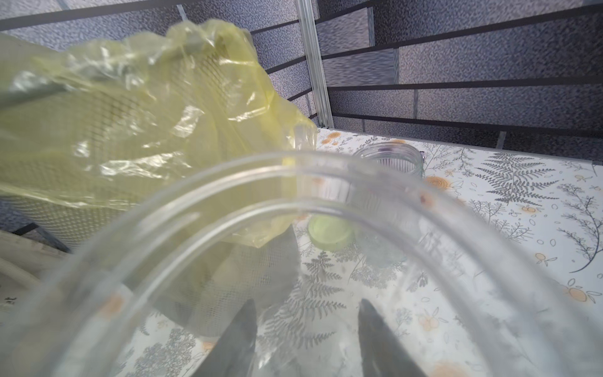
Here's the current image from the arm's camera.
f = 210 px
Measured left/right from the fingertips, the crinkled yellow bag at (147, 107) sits 8 cm left.
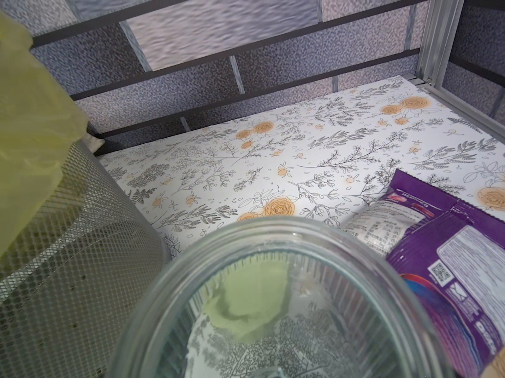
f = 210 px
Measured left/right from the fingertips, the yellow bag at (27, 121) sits 13 cm left.
